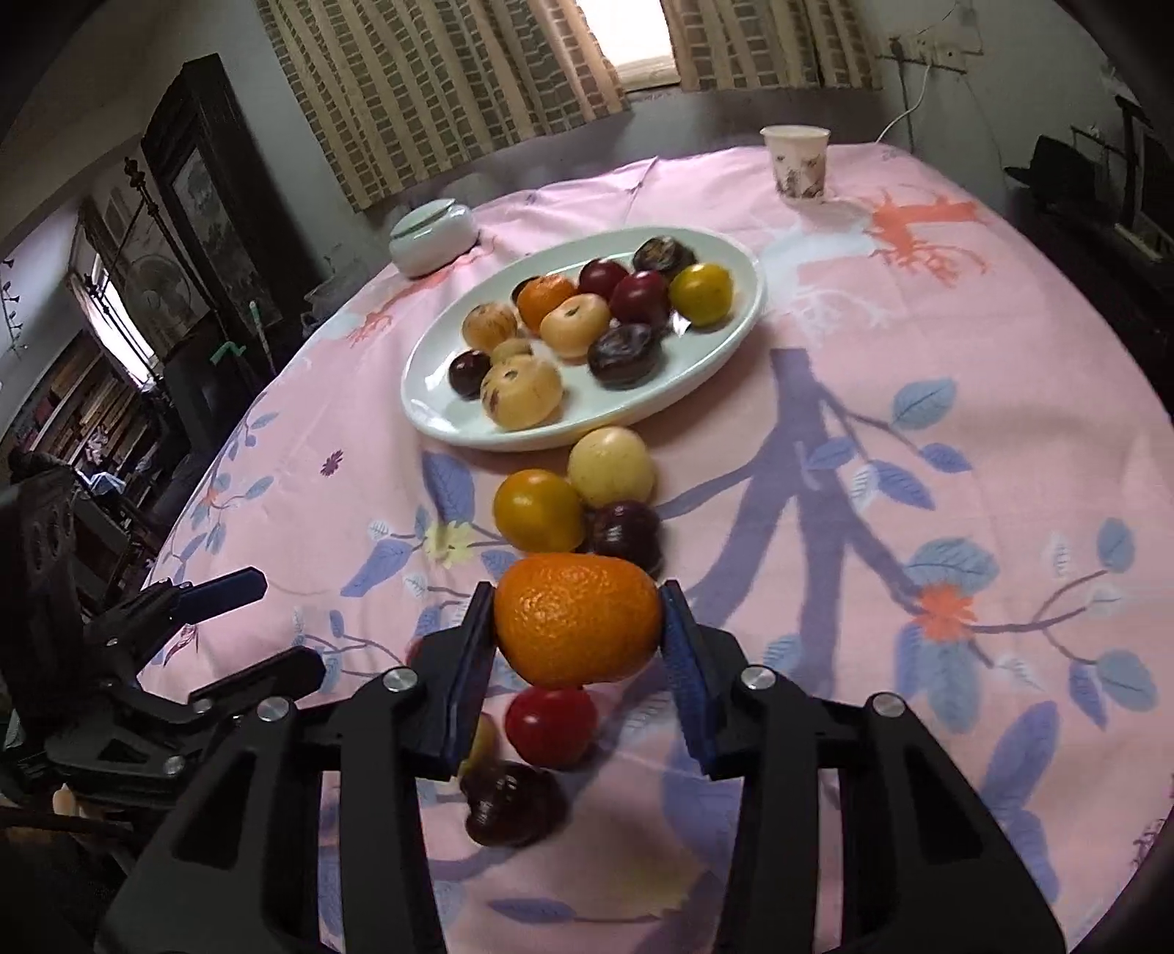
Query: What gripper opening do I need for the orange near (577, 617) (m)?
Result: 0.04 metres
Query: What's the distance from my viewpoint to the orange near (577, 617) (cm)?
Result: 10 centimetres
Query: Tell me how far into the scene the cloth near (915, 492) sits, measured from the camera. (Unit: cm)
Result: 16 centimetres
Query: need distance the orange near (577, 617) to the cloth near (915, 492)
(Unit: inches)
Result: 6 inches
